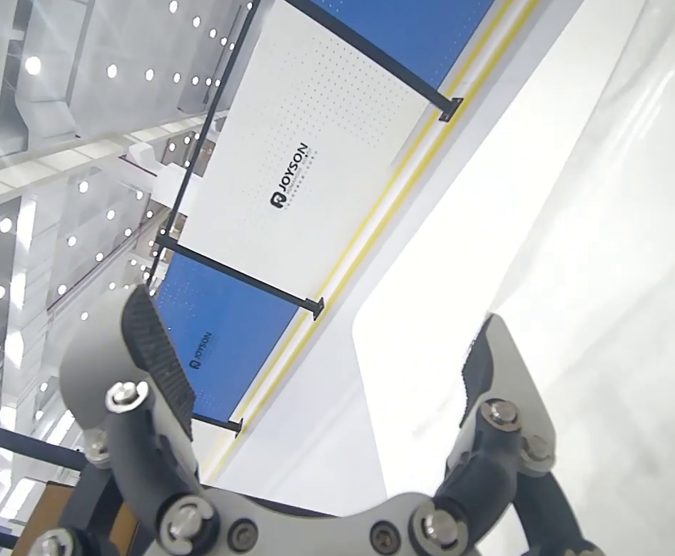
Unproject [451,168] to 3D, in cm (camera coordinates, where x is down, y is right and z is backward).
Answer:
(-49.0, 50.8, -159.7)

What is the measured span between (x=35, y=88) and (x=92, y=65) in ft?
2.44

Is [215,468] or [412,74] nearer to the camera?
[412,74]

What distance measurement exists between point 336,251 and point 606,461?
6.954 ft

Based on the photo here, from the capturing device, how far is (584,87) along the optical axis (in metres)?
0.28

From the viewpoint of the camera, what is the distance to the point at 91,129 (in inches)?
173.86

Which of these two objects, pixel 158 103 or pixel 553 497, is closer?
pixel 553 497

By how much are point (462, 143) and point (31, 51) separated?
15.466 feet

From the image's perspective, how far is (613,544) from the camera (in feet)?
0.46

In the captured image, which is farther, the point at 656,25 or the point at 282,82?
the point at 282,82

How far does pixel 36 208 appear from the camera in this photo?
13.090 ft

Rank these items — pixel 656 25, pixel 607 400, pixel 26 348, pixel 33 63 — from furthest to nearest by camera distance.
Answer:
pixel 26 348, pixel 33 63, pixel 656 25, pixel 607 400

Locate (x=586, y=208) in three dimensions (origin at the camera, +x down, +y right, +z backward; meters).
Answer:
(-0.046, 0.164, -0.235)

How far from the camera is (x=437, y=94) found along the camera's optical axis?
1785mm

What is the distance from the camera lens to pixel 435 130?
1886 mm

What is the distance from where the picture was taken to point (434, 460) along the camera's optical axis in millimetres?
244

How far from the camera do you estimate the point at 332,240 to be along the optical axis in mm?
2211

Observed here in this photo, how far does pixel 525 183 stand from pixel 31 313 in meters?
6.21

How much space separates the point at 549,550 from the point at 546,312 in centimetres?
18.6

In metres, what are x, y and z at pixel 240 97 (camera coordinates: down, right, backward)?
(-0.910, -0.489, -1.706)

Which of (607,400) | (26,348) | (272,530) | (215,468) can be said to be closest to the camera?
(272,530)

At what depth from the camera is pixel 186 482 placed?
6.2 centimetres

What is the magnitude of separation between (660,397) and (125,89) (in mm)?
6078
